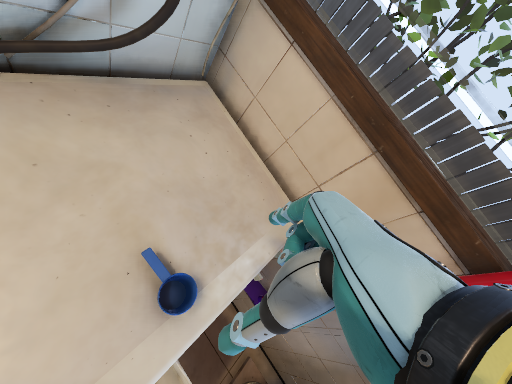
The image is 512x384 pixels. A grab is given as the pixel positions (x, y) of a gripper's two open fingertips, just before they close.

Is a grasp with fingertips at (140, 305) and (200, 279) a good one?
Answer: Yes

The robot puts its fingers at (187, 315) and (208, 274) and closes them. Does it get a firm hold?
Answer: No

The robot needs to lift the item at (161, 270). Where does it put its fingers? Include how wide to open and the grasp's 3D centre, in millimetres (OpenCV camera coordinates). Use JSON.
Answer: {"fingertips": [[151, 314], [186, 271]], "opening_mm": 70, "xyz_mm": [-130, 150, 297]}

